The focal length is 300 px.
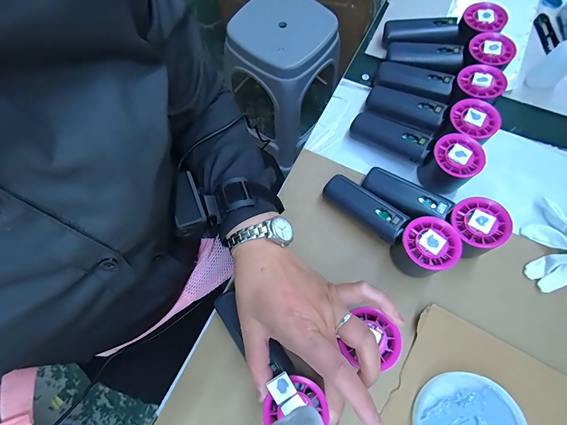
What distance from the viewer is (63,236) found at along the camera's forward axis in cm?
17.7

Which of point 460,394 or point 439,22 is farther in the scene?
point 439,22

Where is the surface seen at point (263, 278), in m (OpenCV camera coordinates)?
(-0.017, 0.057, 0.256)

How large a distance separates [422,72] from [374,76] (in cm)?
6.5

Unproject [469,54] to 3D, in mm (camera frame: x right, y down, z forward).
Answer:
(247, -209, 416)

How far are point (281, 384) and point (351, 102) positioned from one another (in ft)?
1.233

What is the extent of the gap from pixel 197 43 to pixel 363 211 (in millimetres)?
240

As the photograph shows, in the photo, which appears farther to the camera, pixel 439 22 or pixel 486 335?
pixel 439 22

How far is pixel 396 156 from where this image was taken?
392 mm

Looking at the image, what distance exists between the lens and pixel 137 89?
0.196 metres

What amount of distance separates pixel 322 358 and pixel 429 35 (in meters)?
0.467

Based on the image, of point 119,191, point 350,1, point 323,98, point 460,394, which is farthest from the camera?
point 323,98

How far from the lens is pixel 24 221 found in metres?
0.161

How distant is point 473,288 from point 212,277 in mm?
312

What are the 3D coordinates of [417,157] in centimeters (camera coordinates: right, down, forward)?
(16.3, -6.6, 37.4)

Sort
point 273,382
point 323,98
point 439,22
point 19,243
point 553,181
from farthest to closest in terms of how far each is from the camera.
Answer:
1. point 323,98
2. point 439,22
3. point 553,181
4. point 273,382
5. point 19,243

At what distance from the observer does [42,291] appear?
175 millimetres

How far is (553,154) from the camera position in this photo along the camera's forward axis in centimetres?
41.5

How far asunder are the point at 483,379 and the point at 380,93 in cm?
35.9

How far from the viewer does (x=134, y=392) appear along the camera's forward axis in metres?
0.465

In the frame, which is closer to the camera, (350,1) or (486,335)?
(486,335)

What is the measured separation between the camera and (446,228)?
1.043 feet

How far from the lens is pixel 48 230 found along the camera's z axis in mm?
171
